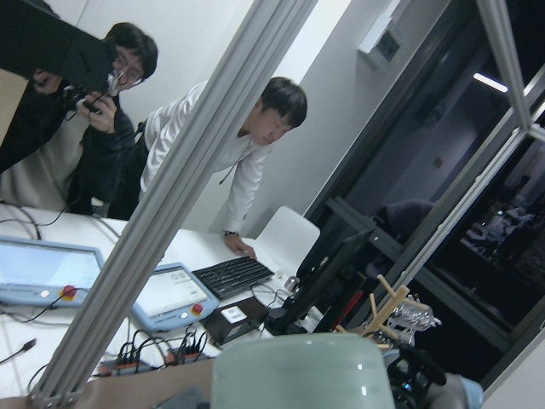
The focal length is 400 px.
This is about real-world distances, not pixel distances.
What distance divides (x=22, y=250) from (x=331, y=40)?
6.415 feet

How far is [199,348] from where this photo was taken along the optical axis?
1.034 m

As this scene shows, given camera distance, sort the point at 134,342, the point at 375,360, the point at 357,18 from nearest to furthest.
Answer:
the point at 375,360 < the point at 134,342 < the point at 357,18

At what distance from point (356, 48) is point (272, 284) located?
1.640m

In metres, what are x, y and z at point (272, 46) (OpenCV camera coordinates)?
(-0.001, -0.193, 0.476)

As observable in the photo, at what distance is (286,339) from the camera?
12.0 cm

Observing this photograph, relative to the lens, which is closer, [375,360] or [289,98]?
[375,360]

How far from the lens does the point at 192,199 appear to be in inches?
21.15

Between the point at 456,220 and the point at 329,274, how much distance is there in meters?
0.573

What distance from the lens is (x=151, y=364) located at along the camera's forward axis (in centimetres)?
90.9

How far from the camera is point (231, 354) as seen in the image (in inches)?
4.84

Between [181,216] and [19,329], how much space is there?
530 millimetres

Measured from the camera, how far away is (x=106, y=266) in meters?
0.534

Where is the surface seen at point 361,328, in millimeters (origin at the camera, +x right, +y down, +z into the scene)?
(247, 340, 1108)

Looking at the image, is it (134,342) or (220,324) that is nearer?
(134,342)

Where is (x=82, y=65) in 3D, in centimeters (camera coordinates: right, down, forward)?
(-45.0, -33.4, 93.3)

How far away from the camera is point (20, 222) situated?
1077 mm

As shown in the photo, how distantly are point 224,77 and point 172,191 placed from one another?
15.6 centimetres

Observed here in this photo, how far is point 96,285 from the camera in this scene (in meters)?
0.541

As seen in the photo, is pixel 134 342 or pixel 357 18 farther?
pixel 357 18

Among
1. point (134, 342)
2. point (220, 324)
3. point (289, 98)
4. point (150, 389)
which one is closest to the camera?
point (150, 389)

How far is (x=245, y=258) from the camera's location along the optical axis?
66.17 inches

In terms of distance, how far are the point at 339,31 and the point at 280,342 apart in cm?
244.7
